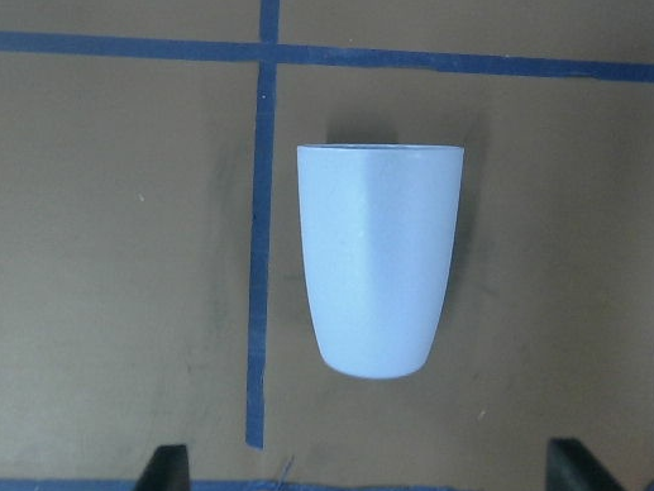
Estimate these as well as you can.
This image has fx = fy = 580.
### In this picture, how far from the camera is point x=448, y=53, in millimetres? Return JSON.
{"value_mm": 312}

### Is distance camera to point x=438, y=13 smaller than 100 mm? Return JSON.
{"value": false}

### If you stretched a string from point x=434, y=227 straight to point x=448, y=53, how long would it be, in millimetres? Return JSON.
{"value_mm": 111}

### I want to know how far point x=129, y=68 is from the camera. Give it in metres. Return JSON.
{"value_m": 0.302}

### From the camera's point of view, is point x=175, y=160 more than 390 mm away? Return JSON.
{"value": false}

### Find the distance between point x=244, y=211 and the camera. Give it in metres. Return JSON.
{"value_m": 0.314}

